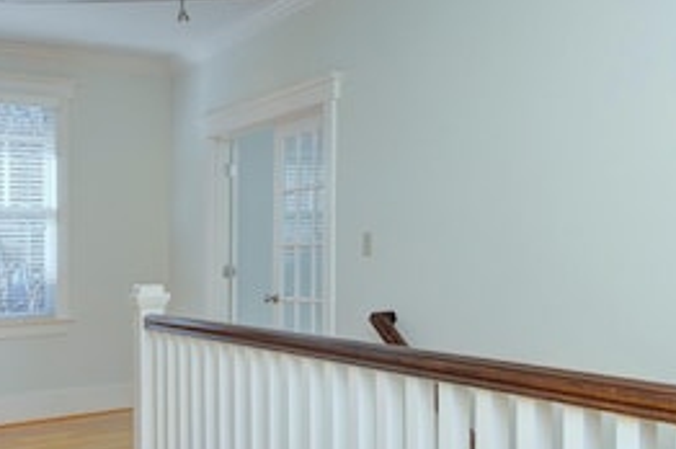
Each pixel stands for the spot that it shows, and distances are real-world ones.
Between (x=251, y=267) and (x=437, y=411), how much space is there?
148 inches

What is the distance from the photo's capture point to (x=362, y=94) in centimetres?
374

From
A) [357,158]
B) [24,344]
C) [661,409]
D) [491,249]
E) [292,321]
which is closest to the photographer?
[661,409]

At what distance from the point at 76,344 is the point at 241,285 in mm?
1367

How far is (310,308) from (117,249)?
221 cm

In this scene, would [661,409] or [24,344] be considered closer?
[661,409]

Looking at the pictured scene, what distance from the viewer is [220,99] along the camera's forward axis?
531 cm

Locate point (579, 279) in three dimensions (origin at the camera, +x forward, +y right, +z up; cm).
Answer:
(252, 81, -19)

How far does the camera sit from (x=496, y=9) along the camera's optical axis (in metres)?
2.96

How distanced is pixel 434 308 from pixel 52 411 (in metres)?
3.60

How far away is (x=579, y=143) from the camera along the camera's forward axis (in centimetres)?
256

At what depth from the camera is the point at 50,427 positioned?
17.8 feet

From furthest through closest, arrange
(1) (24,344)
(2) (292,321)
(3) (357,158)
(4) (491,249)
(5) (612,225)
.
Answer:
1. (1) (24,344)
2. (2) (292,321)
3. (3) (357,158)
4. (4) (491,249)
5. (5) (612,225)

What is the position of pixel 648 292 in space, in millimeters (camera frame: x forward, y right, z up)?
(2275, 955, -209)

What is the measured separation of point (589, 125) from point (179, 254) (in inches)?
159

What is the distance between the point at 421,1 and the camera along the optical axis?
3.36 metres

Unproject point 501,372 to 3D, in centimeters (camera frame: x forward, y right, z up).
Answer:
(140, 31, -28)

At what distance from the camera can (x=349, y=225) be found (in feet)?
12.4

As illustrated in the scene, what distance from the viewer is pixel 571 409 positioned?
130 cm

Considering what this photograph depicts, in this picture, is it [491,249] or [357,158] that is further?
[357,158]

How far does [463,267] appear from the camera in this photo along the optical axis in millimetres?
3045

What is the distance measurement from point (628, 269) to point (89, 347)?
14.7 ft

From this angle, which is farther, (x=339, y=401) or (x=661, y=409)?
(x=339, y=401)
